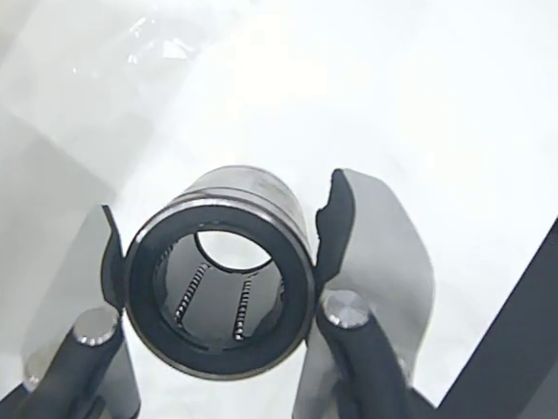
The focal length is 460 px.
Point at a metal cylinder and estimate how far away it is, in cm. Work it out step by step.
Location: (234, 330)
Edge pixels: (127, 272), (312, 272)
Span in the image = 312 - 127 = 185 px
Real span ≈ 4.4 cm
Depth = focal length * real span / span in the image = 460 * 4.4 / 185 = 10.9 cm
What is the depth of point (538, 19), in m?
0.24
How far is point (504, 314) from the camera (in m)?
0.78
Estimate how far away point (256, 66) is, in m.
0.26
